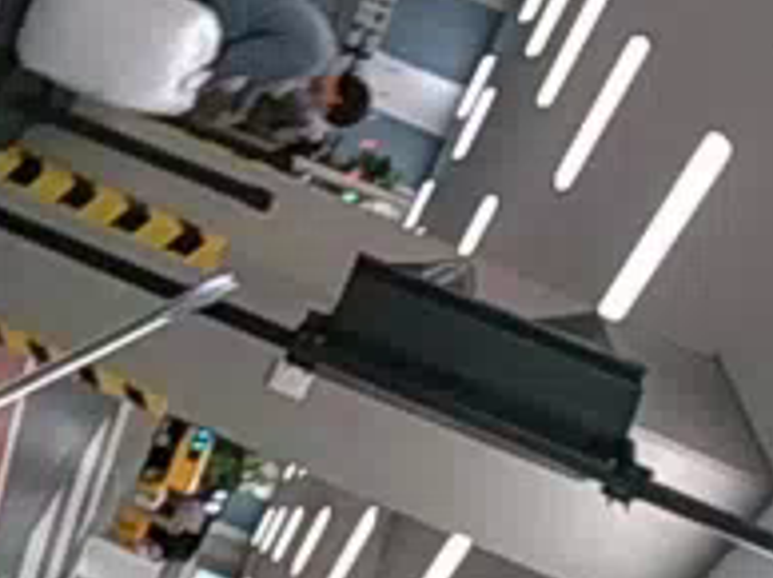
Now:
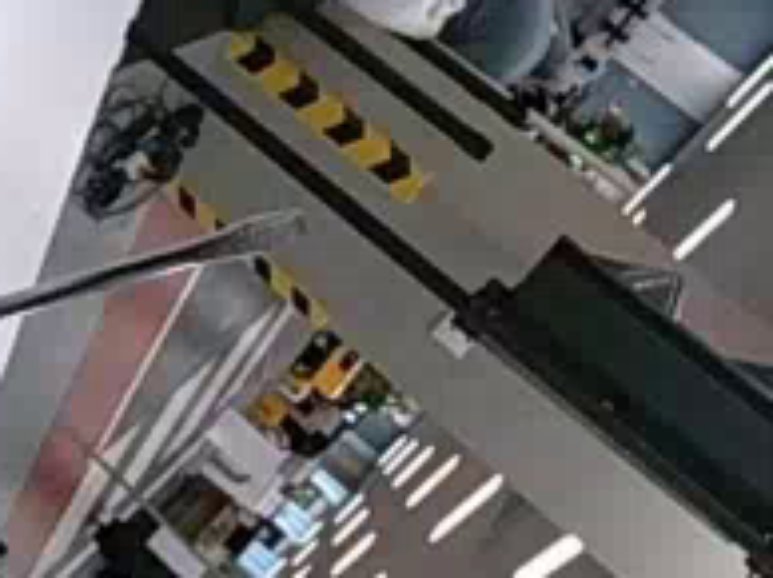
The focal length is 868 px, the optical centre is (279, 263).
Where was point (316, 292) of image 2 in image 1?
[148, 382]
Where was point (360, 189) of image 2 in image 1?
[164, 265]
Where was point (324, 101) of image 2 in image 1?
[103, 195]
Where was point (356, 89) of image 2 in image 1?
[130, 177]
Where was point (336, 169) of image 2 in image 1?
[135, 253]
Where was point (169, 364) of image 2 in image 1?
[15, 512]
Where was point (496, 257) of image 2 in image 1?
[307, 291]
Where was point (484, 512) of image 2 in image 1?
[368, 549]
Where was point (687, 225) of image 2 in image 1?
[462, 224]
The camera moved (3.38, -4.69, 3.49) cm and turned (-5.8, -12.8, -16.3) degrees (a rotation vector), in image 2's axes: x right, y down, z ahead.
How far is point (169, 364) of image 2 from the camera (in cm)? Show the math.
Match in image 1: (15, 512)
Lens distortion: small
Corrected for the turn = (15, 512) rotated by (5.8, 12.8, 16.3) degrees = (175, 359)
Shift in x = 175 - 169 = 6 px, too small to triangulate
Depth by eye ≈ 544.9 cm
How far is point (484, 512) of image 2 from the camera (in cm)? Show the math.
Match in image 1: (368, 549)
Lens distortion: small
Corrected for the turn = (368, 549) rotated by (5.8, 12.8, 16.3) degrees = (489, 505)
Shift in y = 505 - 512 = -7 px, too small to triangulate
Depth by eye ≈ 732.7 cm
